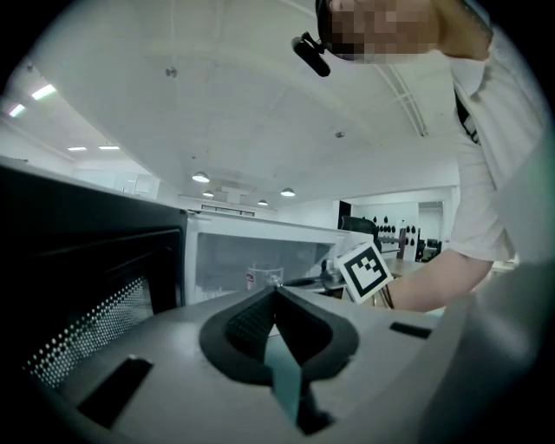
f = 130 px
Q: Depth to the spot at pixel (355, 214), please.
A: 5.38 metres
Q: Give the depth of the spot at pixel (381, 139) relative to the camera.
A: 2.66 metres
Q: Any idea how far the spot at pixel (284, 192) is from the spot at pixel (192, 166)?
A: 4.09 metres
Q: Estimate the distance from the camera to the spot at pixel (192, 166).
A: 4.76 metres
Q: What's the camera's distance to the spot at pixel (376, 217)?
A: 4.54 metres
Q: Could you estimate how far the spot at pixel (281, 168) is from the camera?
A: 5.09 metres
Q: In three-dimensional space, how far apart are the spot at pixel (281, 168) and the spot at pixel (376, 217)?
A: 4.37 metres
